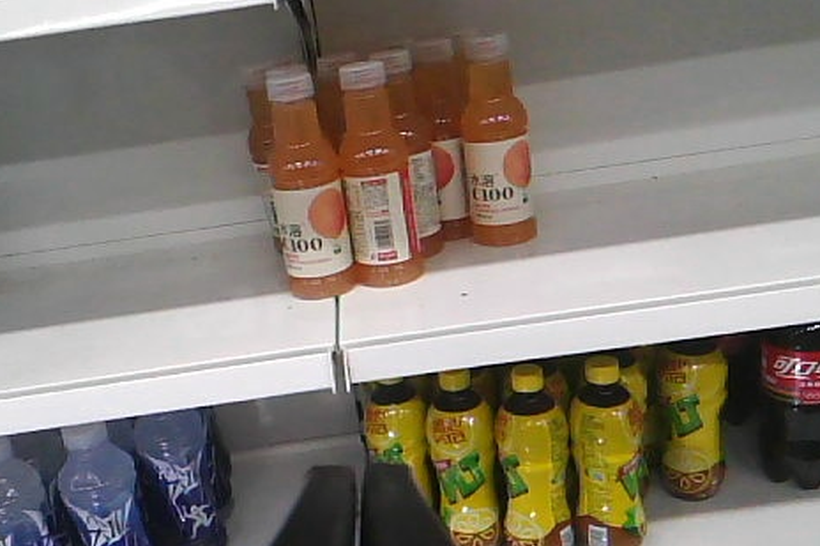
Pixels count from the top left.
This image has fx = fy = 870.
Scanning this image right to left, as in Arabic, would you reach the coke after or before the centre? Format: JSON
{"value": "before"}
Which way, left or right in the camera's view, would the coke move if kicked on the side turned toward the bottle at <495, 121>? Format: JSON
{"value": "right"}
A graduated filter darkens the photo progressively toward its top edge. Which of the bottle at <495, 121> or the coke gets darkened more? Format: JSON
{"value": "the bottle"}
